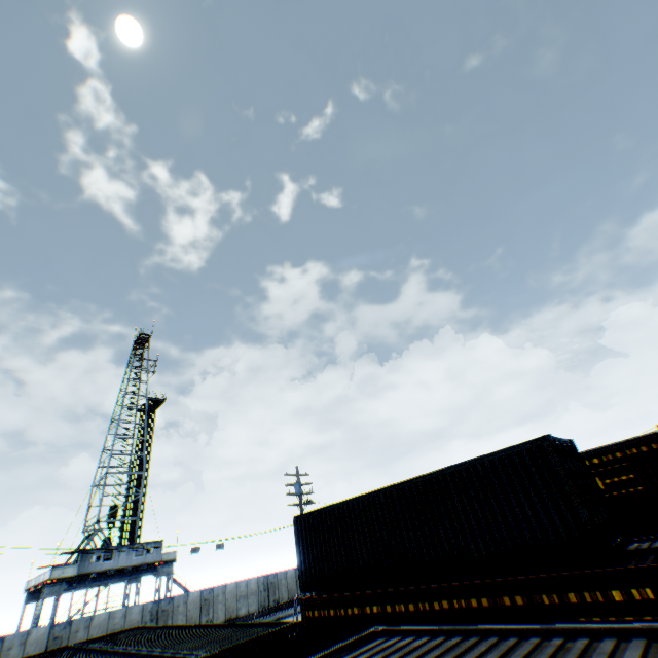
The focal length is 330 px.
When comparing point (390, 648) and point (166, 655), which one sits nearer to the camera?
point (390, 648)

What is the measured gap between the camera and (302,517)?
51.7 ft

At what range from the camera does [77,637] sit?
2420 centimetres

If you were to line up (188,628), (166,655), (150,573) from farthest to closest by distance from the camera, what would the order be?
1. (150,573)
2. (188,628)
3. (166,655)

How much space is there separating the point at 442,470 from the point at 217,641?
813cm

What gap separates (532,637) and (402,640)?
220 centimetres

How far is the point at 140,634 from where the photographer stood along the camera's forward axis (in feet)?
42.1

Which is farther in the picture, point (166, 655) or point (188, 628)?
point (188, 628)

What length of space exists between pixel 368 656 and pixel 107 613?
106 feet

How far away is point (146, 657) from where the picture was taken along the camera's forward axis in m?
8.41

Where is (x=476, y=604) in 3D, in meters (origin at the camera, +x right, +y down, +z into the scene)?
(3.89, 7.24, 8.66)

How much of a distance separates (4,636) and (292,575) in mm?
24115

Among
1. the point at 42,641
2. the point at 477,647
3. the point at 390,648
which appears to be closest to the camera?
the point at 477,647

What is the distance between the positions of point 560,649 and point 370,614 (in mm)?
8695

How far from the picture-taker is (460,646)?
4.75 metres

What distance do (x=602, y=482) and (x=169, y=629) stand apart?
1864 centimetres

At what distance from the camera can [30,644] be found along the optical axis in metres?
22.7

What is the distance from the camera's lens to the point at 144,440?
137 ft

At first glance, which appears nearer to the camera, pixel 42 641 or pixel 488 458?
pixel 488 458

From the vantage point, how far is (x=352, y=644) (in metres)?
5.73

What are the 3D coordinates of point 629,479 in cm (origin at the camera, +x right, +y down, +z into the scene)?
(1243, 623, 1360)

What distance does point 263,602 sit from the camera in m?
33.6

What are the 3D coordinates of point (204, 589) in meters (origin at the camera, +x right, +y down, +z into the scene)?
(-11.70, 24.41, 30.81)
